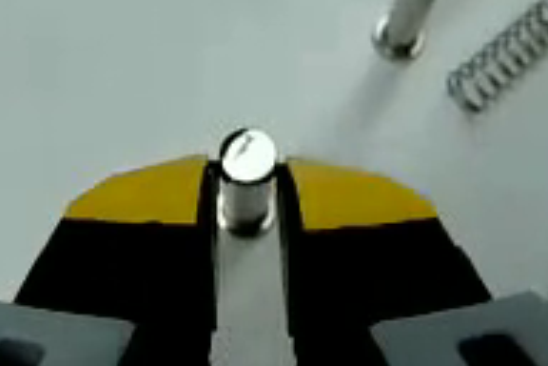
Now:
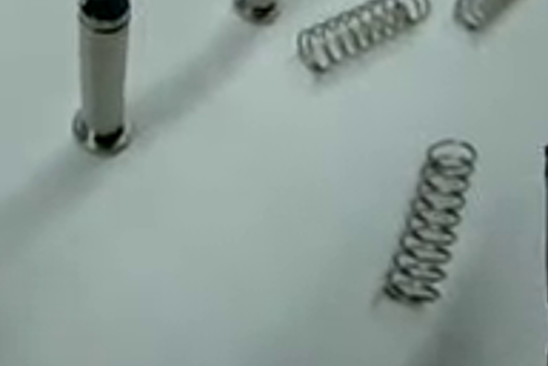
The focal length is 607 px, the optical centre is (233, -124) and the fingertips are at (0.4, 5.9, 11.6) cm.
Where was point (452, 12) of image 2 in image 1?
out of view
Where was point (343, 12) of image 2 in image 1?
[490, 42]
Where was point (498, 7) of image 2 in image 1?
out of view
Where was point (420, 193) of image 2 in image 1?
out of view
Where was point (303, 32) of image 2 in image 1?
[453, 72]
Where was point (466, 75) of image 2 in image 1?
out of view
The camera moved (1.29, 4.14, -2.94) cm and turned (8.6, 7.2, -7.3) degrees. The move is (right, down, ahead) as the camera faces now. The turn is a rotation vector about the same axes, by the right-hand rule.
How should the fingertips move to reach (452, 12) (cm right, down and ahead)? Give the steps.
Match in image 1: out of view, so can't triangulate
Estimated depth ~ 22.8 cm
Right of the camera ~ 8.8 cm
Down from the camera ~ 5.4 cm
Offset = (right, down, depth) - fingertips = (8.8, 5.4, 22.8) - (0.4, 5.9, 11.6) = (8.4, -0.5, 11.2) cm
Between the fingers? no
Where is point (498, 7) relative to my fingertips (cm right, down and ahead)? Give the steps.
Match in image 1: out of view, so can't triangulate
Estimated depth ~ 22.5 cm
Right of the camera ~ 10.7 cm
Down from the camera ~ 5.3 cm
Offset = (right, down, depth) - fingertips = (10.7, 5.3, 22.5) - (0.4, 5.9, 11.6) = (10.3, -0.6, 10.9) cm
Between the fingers? no
